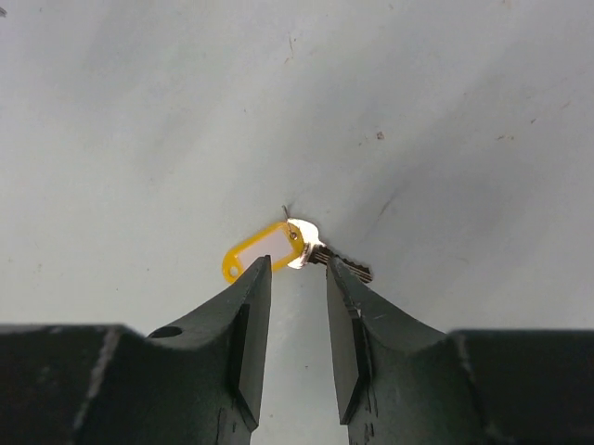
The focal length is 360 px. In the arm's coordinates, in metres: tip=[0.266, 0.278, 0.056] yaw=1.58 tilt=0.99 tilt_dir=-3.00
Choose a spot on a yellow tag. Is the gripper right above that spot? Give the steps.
Yellow tag: pixel (279, 241)
Where the gripper would land: (314, 263)
Offset right in the image: about -0.019 m
Offset up in the image: about 0.011 m
Image right, in the arm's axes = (cos(yaw), sin(yaw)) = (cos(1.58), sin(1.58)) = (-0.009, 1.000)
Image up, in the arm's axes = (-sin(yaw), cos(yaw)) = (-1.000, -0.009)
Move = offset right * image right + offset up * image up = -0.019 * (-0.009, 1.000) + 0.011 * (-1.000, -0.009) = (-0.011, -0.019) m
New position = tip + move = (0.266, 0.278) + (-0.011, -0.019) = (0.255, 0.259) m
Distance to move = sqrt((-0.011)^2 + (-0.019)^2) = 0.022 m
Lined up (within 0.02 m)? 0.022 >= 0.02, so no
